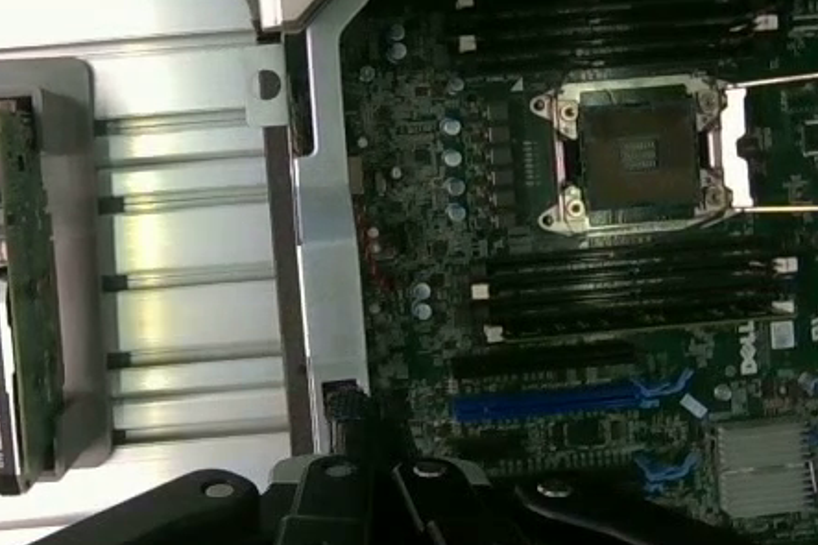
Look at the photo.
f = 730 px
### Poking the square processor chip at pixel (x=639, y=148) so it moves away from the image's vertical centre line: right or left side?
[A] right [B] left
B

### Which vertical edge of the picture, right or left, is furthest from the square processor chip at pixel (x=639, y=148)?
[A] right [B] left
B

